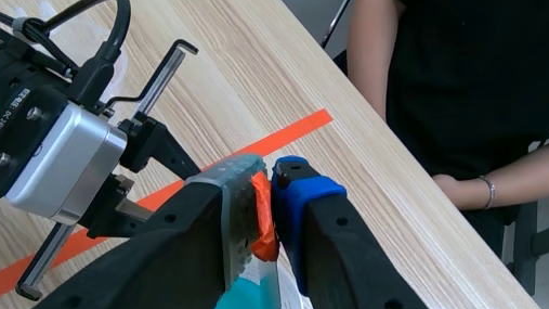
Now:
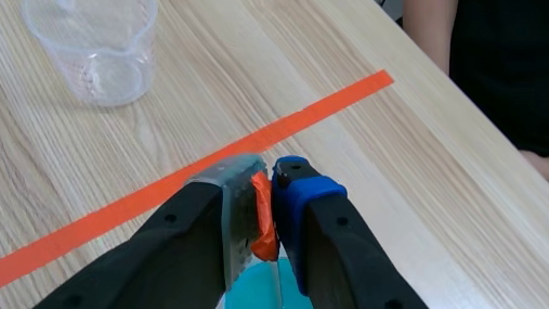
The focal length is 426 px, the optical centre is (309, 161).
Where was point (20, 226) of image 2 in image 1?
out of view
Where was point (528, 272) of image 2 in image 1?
[436, 285]
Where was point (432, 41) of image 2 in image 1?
[371, 76]
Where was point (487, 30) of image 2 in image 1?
[417, 70]
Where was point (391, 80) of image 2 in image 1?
[330, 118]
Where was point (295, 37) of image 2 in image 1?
[247, 77]
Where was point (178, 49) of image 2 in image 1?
[141, 87]
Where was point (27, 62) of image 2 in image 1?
hidden
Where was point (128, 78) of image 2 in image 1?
hidden
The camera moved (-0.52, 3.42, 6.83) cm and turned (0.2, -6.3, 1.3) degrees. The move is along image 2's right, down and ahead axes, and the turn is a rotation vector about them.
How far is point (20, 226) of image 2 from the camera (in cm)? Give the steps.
In image 1: out of view, so can't triangulate
Estimated depth ~ 31.4 cm
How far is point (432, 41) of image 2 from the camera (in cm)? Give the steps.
In image 1: (371, 76)
Lens distortion: small
Corrected for the turn = (371, 76) rotated by (-0.2, 6.3, -1.3) degrees = (418, 74)
Parallax in y = 74 - 41 = 33 px
Pixels from centre = 74 - 161 = -87 px
Depth = (focal length * move down - pixels from centre * move ahead) / parallax = (426 * 3.42 - (-87) * 6.83) / 33 = (1456.92 - (-594.21)) / 33 = 2051.13 / 33 = 62.2 cm
